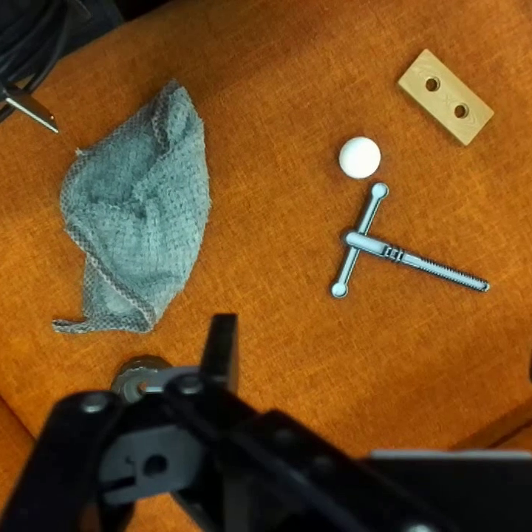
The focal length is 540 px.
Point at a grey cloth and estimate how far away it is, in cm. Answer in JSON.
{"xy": [140, 215], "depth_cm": 48.2}
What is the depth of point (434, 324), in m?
0.54
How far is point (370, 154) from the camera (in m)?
0.49
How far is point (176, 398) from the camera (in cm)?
11.1
